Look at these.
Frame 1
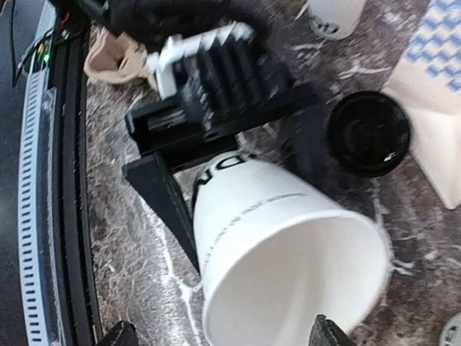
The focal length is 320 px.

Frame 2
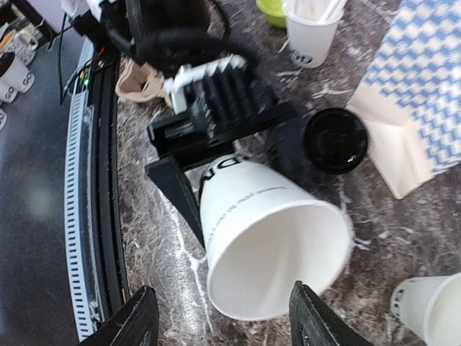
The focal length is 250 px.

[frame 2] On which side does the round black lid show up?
right
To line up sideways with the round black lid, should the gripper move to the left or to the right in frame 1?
right
